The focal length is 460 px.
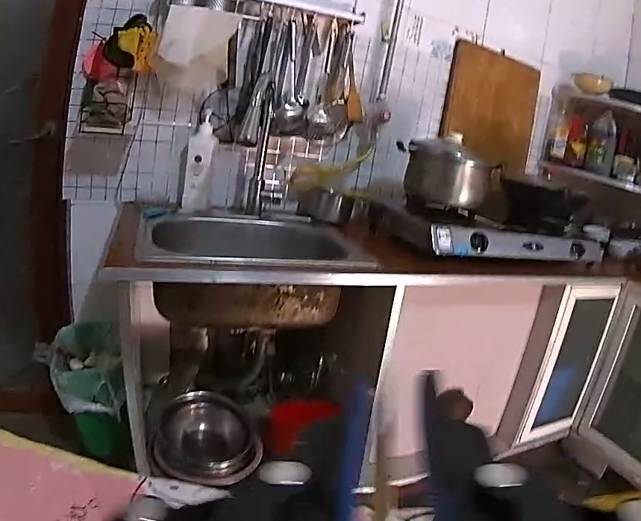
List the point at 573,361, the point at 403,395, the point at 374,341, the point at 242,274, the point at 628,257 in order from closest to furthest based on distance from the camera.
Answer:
the point at 242,274 → the point at 374,341 → the point at 403,395 → the point at 573,361 → the point at 628,257

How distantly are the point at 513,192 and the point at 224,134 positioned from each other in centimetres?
91.8

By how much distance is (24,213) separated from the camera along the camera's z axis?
1.181 meters

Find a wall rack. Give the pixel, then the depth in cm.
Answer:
(272, 1), 116.0 cm

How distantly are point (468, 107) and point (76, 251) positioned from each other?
1398 mm

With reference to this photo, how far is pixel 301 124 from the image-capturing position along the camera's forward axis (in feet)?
4.252

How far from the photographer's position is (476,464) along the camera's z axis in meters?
0.078

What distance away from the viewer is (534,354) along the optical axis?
1.300 meters

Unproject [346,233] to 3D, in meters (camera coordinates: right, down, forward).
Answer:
(0.071, -0.075, 1.260)

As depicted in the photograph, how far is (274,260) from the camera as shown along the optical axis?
916mm

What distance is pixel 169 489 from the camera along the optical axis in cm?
31.2

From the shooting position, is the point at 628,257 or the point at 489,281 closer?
the point at 489,281

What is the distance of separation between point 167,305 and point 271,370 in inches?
19.75

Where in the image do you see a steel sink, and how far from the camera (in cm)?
[250, 239], 109.2 cm

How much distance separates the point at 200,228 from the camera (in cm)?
110.8

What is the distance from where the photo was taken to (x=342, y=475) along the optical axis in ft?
0.267

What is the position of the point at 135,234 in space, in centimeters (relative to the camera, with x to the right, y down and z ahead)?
(-41.6, -6.0, 97.4)

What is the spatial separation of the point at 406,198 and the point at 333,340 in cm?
44.7

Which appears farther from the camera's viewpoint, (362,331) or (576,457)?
(576,457)
